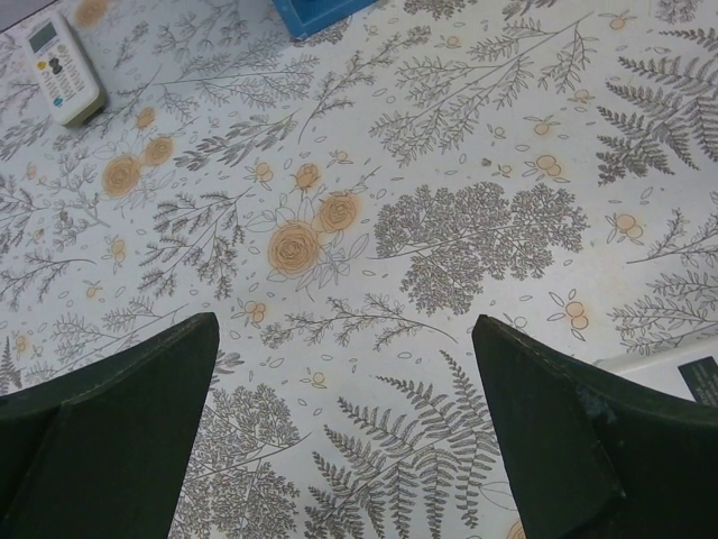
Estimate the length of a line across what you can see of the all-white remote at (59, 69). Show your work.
Real size ≈ 5.0 cm
Opposite edges: (38, 81), (85, 57)
Size in pixels = √((85 - 38)² + (81 - 57)²) = 53 px
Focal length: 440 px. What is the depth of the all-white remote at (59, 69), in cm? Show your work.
Depth = focal length × real size / size in pixels = 440 × 5.0 / 53 = 41.5 cm
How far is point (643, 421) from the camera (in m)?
0.066
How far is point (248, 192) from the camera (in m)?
0.338
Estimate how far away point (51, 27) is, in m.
0.417
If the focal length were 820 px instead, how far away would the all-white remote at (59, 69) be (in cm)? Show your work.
Depth = focal length × real size / size in pixels = 820 × 5.0 / 53 = 77.4 cm
